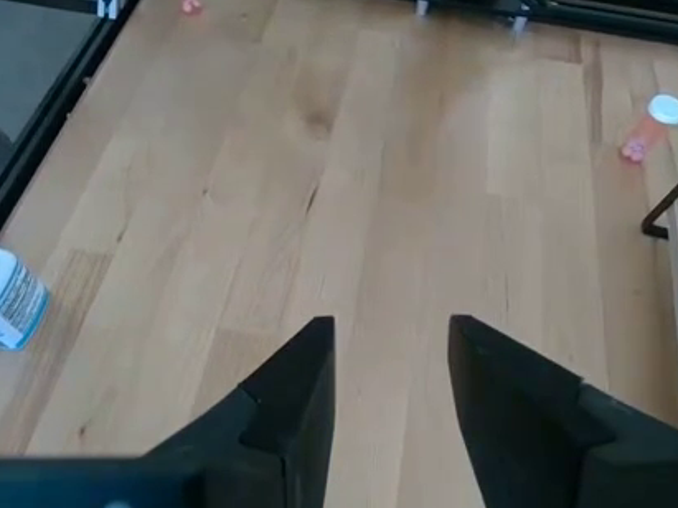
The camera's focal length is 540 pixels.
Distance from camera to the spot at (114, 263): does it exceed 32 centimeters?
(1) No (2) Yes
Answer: (2) Yes
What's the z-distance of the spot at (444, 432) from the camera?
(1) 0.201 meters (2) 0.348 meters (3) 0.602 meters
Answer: (2) 0.348 meters
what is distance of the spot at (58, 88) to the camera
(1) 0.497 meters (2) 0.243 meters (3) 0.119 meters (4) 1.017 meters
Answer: (1) 0.497 meters
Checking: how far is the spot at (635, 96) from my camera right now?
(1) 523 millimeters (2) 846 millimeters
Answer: (1) 523 millimeters
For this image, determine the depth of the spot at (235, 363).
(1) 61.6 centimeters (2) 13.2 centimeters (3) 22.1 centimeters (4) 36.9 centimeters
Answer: (4) 36.9 centimeters
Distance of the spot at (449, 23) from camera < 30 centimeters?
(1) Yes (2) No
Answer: (2) No
